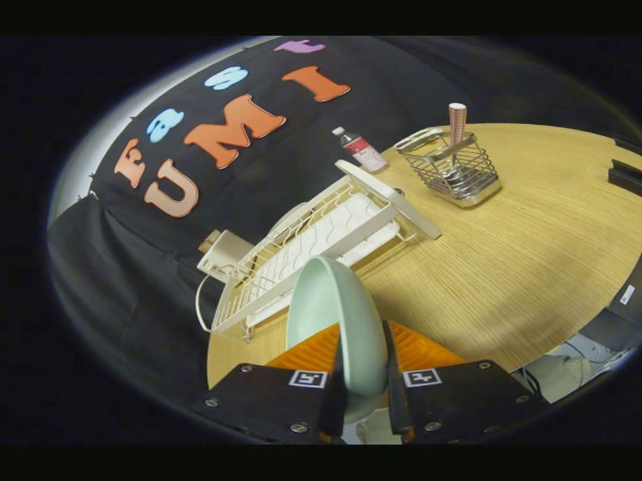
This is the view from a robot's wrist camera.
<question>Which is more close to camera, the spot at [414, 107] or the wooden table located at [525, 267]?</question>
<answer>The wooden table located at [525, 267]</answer>
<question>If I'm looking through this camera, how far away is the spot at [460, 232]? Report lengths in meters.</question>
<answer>Approx. 0.222 m</answer>
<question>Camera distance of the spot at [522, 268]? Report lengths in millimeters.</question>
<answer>Approx. 130 mm</answer>
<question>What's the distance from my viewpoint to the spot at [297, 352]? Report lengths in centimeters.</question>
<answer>Approx. 9.8 cm</answer>
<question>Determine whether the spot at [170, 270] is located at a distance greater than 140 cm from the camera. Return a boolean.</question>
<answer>False</answer>
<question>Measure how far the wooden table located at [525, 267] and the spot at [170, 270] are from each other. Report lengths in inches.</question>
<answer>Approx. 52.4 in</answer>
